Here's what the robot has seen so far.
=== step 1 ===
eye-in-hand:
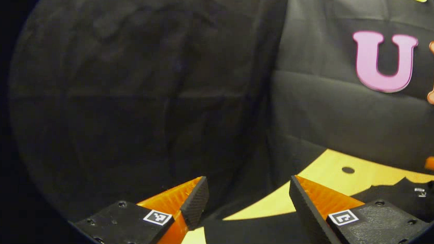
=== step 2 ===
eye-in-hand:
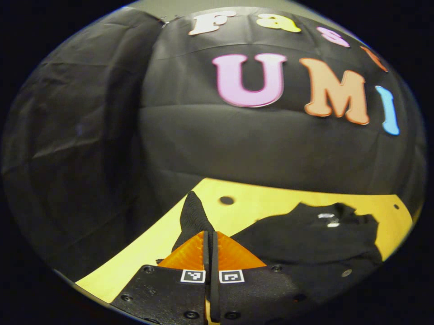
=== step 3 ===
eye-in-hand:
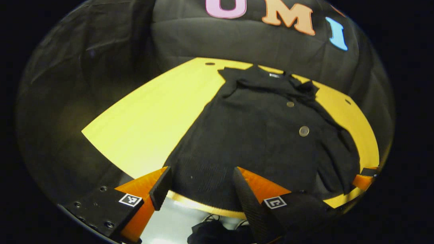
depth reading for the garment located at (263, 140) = 216 mm.
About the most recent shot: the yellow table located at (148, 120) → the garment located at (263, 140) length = 239 mm.
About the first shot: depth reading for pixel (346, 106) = 566 mm.
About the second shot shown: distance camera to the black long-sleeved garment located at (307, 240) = 246 mm.
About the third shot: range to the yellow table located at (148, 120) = 248 mm.
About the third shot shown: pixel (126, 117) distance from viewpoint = 248 mm.
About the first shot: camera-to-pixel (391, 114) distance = 390 mm.
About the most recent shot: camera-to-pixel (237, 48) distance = 627 mm.
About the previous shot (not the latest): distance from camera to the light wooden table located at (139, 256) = 201 mm.
